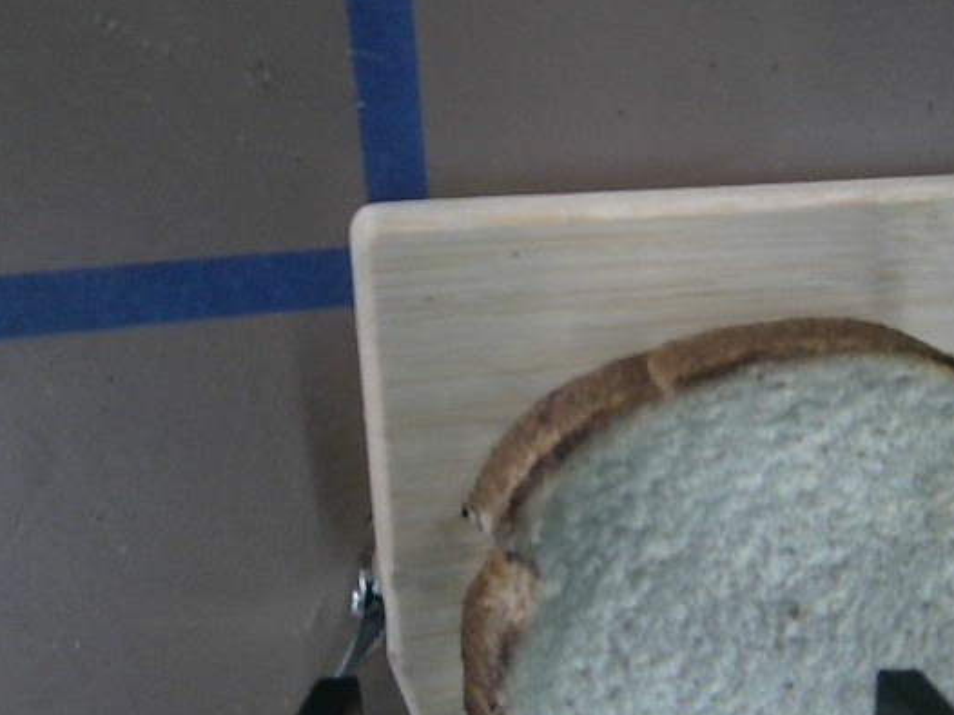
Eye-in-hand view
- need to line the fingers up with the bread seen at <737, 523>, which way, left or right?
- right
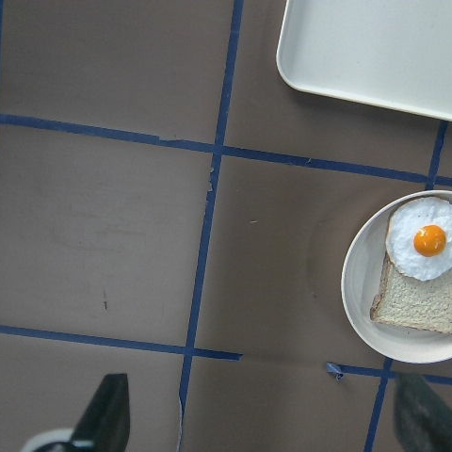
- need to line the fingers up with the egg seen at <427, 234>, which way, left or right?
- right
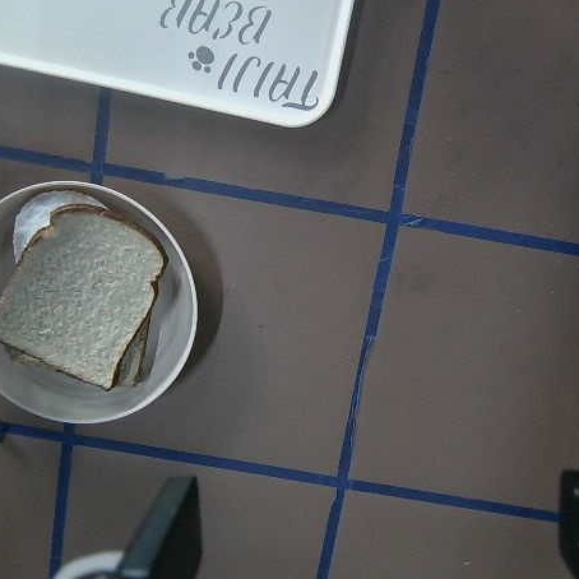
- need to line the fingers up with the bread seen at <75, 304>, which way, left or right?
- left
